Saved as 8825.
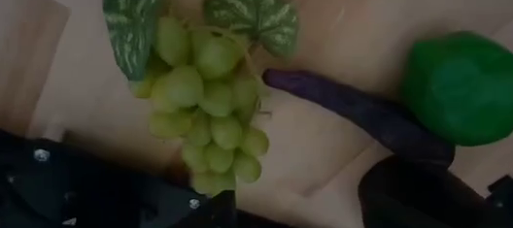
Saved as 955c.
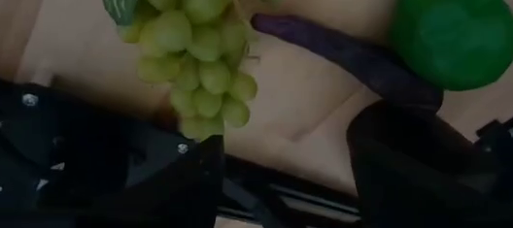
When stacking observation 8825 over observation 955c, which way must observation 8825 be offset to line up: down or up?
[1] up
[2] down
[1]
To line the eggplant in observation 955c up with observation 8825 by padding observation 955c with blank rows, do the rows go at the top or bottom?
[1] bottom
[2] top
[2]
